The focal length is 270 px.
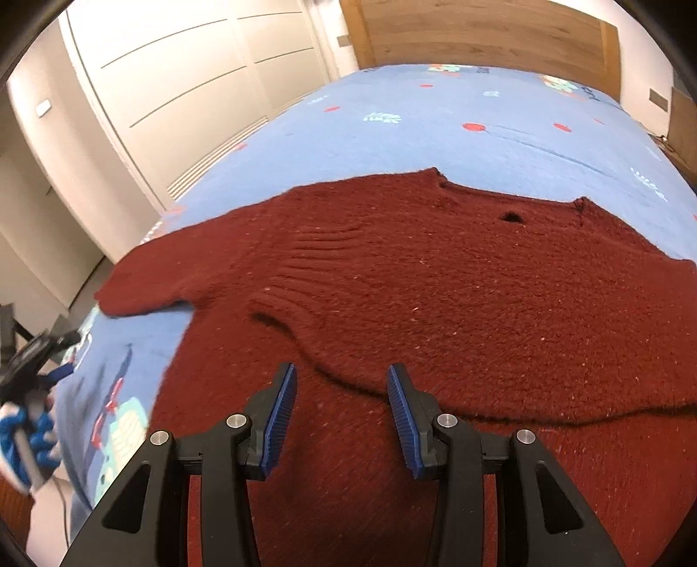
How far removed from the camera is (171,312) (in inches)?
10.49

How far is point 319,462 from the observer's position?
130mm

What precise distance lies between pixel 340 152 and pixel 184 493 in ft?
1.43

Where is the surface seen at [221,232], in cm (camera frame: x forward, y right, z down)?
(31.4, -15.6, -8.6)

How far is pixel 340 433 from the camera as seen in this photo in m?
0.14

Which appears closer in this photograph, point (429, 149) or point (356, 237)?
point (356, 237)

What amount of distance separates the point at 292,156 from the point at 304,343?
1.253 feet

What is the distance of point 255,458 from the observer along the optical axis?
0.07 metres

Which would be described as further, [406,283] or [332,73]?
[332,73]

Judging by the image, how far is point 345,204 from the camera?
249 millimetres

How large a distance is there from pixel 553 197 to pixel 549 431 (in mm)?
250

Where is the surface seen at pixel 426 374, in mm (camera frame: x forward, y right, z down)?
(137, 45, 40)

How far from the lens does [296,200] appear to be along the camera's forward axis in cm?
27.8

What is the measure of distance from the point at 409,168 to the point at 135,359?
0.41 m

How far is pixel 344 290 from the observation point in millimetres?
181

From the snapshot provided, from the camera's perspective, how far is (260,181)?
392 millimetres

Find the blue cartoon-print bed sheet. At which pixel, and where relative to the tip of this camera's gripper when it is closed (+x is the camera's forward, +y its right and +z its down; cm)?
(435,114), offset (28.5, 18.0, -40.0)

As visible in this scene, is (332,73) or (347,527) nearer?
(347,527)

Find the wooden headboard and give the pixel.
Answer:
(479, 31)
